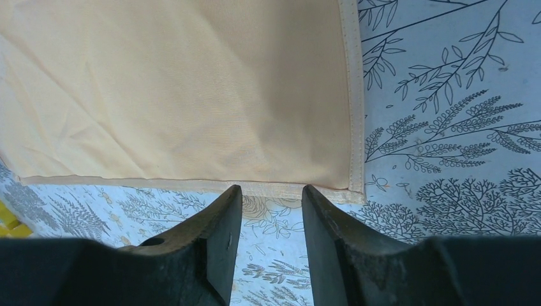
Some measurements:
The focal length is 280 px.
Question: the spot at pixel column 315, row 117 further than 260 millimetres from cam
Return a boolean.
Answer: False

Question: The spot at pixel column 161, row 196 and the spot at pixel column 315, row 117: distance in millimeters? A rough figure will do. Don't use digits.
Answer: One hundred eighty-two millimetres

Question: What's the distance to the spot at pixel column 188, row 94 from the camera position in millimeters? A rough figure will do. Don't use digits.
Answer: One hundred eighty-two millimetres

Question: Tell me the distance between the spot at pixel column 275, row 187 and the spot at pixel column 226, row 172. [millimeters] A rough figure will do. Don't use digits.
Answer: Forty millimetres

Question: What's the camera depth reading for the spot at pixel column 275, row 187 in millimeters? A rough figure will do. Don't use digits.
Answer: One hundred ninety-three millimetres

